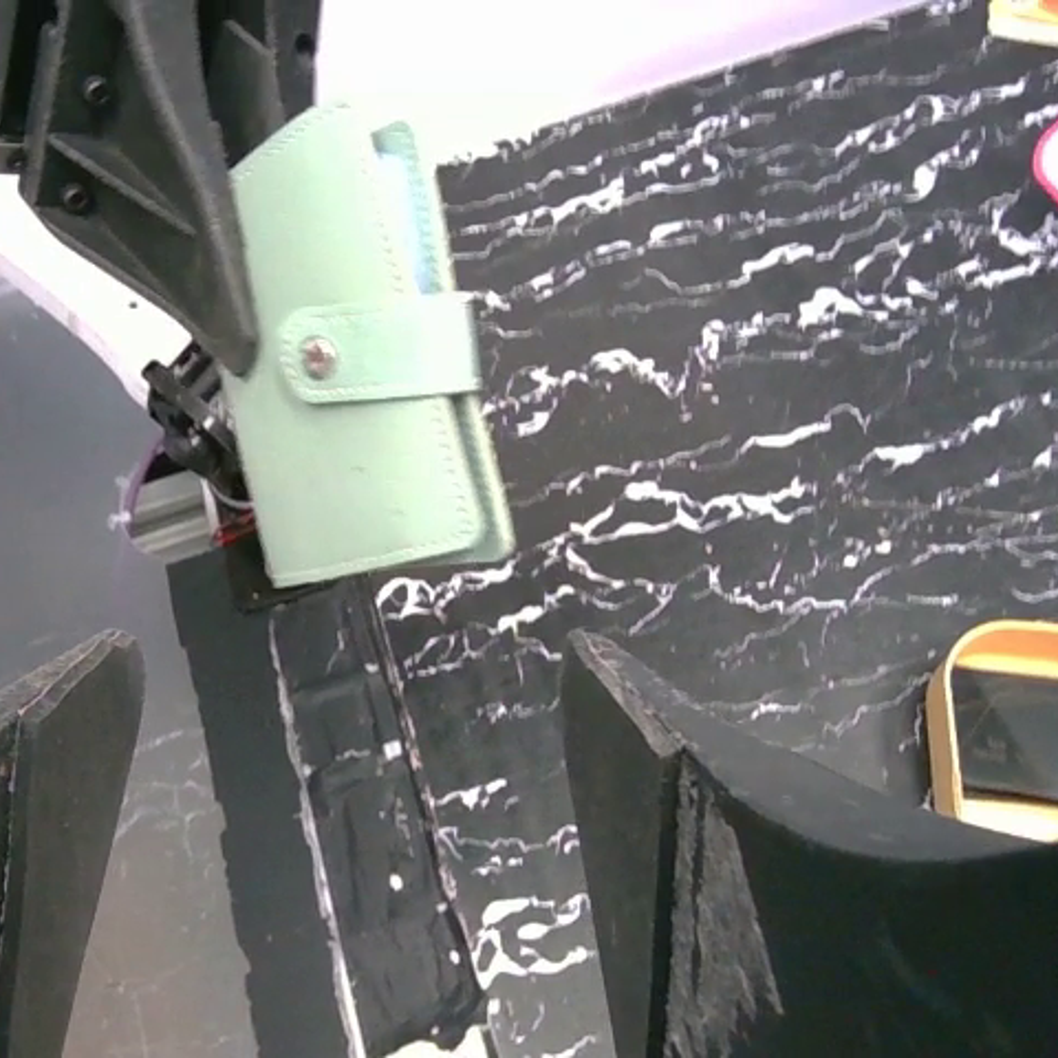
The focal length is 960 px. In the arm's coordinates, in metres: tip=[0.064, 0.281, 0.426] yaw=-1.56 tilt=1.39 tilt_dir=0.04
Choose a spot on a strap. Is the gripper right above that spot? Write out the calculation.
Strap: at (391, 351)
Going straight down, the gripper lands at: (531, 949)
Gap right in the picture ≈ 0.003 m
Gap up in the picture ≈ 0.082 m
Picture right, in the arm's axes = (cos(yaw), sin(yaw)) = (cos(-1.56), sin(-1.56)) = (0.011, -1.000)
Picture up, in the arm's axes = (-sin(yaw), cos(yaw)) = (1.000, 0.011)
Move = gap right × picture right + gap up × picture up = 0.003 × (0.011, -1.000) + 0.082 × (1.000, 0.011) = (0.082, -0.002) m
Target = tip + move = (0.064, 0.281) + (0.082, -0.002) = (0.146, 0.279) m
Distance to move = √(0.082² + (-0.002)²) = 0.082 m
Lined up (within 0.02 m)? 0.082 ≥ 0.02, so no
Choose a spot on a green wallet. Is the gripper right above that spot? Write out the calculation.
Green wallet: at (358, 424)
Going straight down, the gripper lands at: (531, 949)
Gap right in the picture ≈ -0.008 m
Gap up in the picture ≈ 0.075 m
Picture right, in the arm's axes = (cos(yaw), sin(yaw)) = (cos(-1.56), sin(-1.56)) = (0.011, -1.000)
Picture up, in the arm's axes = (-sin(yaw), cos(yaw)) = (1.000, 0.011)
Move = gap right × picture right + gap up × picture up = -0.008 × (0.011, -1.000) + 0.075 × (1.000, 0.011) = (0.075, 0.009) m
Target = tip + move = (0.064, 0.281) + (0.075, 0.009) = (0.139, 0.290) m
Distance to move = √(0.075² + 0.009²) = 0.076 m
Lined up (within 0.02 m)? 0.076 ≥ 0.02, so no
